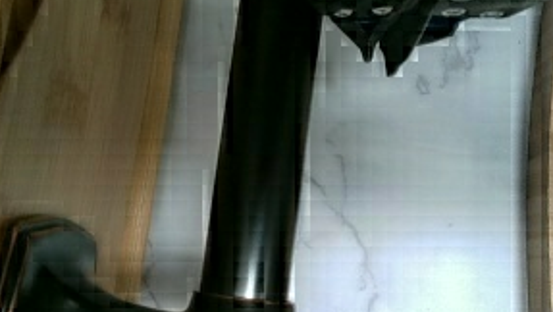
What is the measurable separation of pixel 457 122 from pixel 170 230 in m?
0.114

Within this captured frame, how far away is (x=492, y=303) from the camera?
0.697ft

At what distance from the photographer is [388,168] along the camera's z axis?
0.221 meters

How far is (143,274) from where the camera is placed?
214mm

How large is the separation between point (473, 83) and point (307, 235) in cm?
8.4

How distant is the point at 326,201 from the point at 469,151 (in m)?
0.055

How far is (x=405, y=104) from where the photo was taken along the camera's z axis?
22.4 centimetres

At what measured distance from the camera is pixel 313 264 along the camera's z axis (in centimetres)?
21.8

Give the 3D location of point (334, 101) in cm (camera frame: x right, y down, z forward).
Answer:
(2.2, -2.1, 22.7)

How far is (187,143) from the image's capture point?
226 mm

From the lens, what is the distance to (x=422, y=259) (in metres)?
0.216

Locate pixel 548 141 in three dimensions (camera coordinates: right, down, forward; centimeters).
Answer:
(9.3, -0.5, 20.6)

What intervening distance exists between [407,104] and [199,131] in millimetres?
79

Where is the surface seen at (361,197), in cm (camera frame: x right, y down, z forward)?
(3.1, 1.5, 22.0)

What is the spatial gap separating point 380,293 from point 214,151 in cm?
8.0

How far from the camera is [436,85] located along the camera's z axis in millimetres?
225

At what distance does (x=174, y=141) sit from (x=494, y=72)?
124 millimetres

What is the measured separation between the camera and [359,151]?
0.223 m
